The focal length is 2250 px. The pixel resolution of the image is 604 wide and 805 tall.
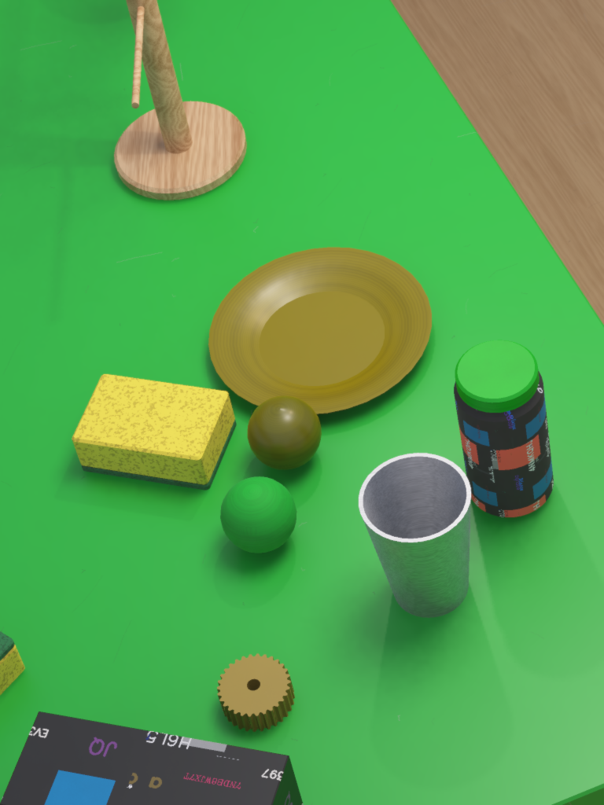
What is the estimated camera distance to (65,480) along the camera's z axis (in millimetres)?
1757

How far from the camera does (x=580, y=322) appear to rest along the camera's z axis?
1.783 metres

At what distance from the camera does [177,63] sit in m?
2.065

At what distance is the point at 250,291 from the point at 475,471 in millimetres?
302

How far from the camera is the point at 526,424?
158.8cm

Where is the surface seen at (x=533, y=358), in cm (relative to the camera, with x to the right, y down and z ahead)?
(16.3, -3.1, 158.6)

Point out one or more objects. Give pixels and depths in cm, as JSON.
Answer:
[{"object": "ball", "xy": [258, 514], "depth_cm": 164.0}]

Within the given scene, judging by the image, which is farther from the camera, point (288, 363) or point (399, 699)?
point (288, 363)

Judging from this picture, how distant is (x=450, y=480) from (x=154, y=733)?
274 mm

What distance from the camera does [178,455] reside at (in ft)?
5.592

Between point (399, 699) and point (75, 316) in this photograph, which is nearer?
point (399, 699)

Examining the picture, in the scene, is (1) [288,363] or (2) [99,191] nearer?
(1) [288,363]

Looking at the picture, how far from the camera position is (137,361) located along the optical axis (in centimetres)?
182.8

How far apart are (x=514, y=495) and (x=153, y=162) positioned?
0.510 m

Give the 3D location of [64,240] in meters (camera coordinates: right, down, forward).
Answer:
(-0.204, -0.140, 1.934)

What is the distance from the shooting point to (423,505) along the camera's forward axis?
161.5 cm

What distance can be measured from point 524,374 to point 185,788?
373mm

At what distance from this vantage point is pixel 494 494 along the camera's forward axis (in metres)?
1.644
